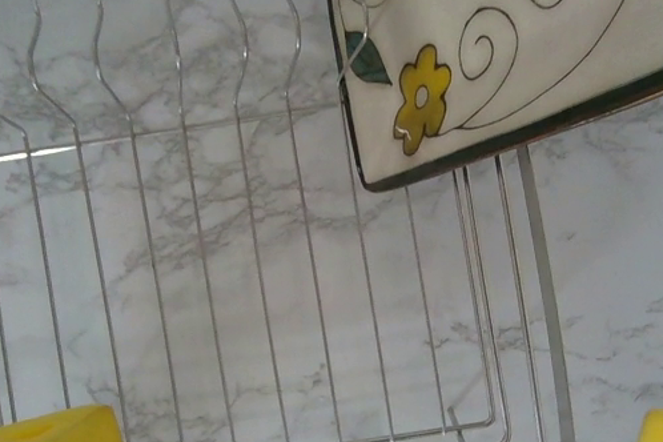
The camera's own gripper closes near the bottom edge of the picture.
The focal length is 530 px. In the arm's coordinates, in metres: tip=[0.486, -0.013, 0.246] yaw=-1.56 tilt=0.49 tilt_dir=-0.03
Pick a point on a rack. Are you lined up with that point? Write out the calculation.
Rack: at (306, 344)
Where the gripper would land: (374, 312)
Offset right in the image ≈ -0.041 m
Offset up in the image ≈ -0.020 m
Image right, in the arm's axes = (cos(yaw), sin(yaw)) = (cos(-1.56), sin(-1.56)) = (0.011, -1.000)
Image up, in the arm's axes = (-sin(yaw), cos(yaw)) = (1.000, 0.011)
Move = offset right × image right + offset up × image up = -0.041 × (0.011, -1.000) + (-0.020) × (1.000, 0.011) = (-0.020, 0.041) m
Goal = tip + move = (0.486, -0.013) + (-0.020, 0.041) = (0.466, 0.028) m
Length of the move = √((-0.020)² + 0.041²) = 0.046 m
Lined up (within 0.02 m)? 0.046 ≥ 0.02, so no
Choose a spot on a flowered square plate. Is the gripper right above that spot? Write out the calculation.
Flowered square plate: at (493, 28)
Where the gripper would land: (374, 312)
Offset right in the image ≈ 0.043 m
Offset up in the image ≈ 0.117 m
Image right, in the arm's axes = (cos(yaw), sin(yaw)) = (cos(-1.56), sin(-1.56)) = (0.011, -1.000)
Image up, in the arm's axes = (-sin(yaw), cos(yaw)) = (1.000, 0.011)
Move = offset right × image right + offset up × image up = 0.043 × (0.011, -1.000) + 0.117 × (1.000, 0.011) = (0.117, -0.042) m
Goal = tip + move = (0.486, -0.013) + (0.117, -0.042) = (0.603, -0.055) m
Length of the move = √(0.117² + (-0.042)²) = 0.124 m
Lined up (within 0.02 m)? 0.124 ≥ 0.02, so no
